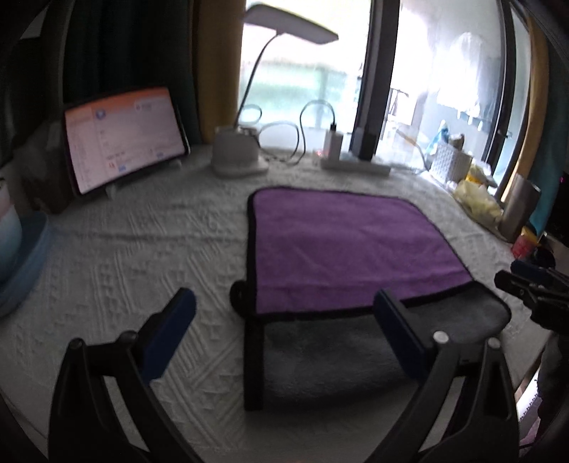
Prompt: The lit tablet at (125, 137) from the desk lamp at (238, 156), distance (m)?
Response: ~0.224 m

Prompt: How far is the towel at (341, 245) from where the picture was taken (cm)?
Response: ~24.3 cm

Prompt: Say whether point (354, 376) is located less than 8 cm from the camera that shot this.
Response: no

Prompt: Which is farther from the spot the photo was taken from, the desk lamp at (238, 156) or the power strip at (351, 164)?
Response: the power strip

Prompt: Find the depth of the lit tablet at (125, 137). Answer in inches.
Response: ~11.3 in

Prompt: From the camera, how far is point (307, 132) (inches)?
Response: ~24.0 in

